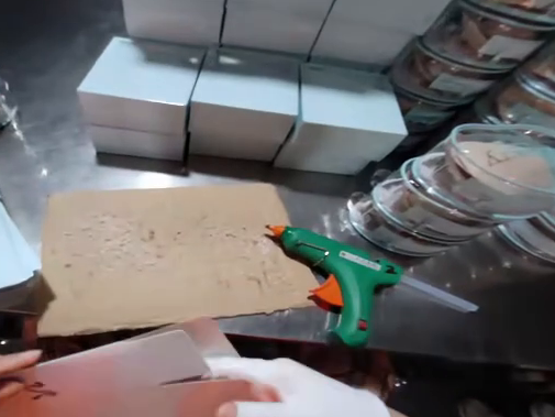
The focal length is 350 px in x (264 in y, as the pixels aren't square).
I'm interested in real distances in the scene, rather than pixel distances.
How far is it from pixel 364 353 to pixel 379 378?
0.059m

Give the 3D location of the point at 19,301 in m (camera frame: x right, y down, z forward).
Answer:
(-0.286, 0.137, 0.329)

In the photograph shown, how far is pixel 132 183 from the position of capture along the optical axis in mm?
487

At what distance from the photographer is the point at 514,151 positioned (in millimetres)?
422

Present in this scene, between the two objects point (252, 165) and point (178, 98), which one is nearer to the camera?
point (178, 98)

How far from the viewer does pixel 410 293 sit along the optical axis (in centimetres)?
45.8

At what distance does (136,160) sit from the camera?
52.7 cm

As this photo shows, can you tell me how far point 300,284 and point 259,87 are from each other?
0.347 meters

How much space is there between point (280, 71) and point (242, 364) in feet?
1.632

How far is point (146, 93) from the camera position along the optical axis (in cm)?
43.5

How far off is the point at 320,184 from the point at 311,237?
223mm

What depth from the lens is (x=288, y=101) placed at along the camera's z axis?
1.611ft

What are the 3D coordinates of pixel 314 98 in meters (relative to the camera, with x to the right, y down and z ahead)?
(0.043, -0.189, 0.504)

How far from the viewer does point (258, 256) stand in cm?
45.7

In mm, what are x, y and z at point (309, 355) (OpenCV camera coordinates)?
(50, 307, 547)

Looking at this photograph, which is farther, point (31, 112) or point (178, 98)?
point (31, 112)

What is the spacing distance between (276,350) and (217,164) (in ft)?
1.675

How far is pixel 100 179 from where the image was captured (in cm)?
48.0

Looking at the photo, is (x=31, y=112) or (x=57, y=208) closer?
(x=57, y=208)

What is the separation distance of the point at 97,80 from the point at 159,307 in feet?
1.261

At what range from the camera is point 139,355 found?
0.732ft
